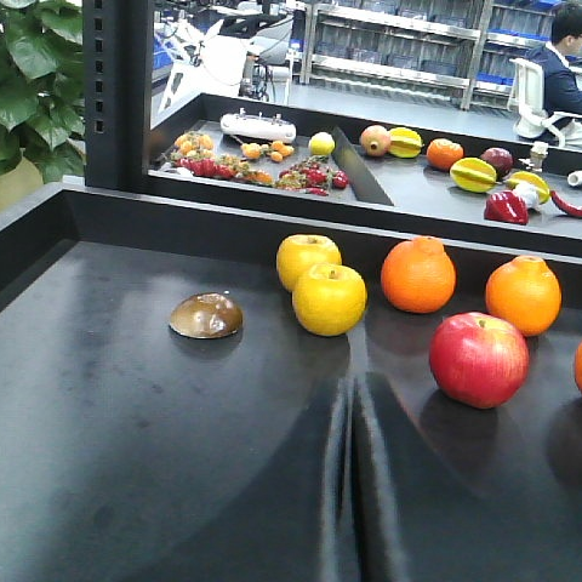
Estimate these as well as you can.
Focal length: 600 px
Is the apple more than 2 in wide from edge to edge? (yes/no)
yes
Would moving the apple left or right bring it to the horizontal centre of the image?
left
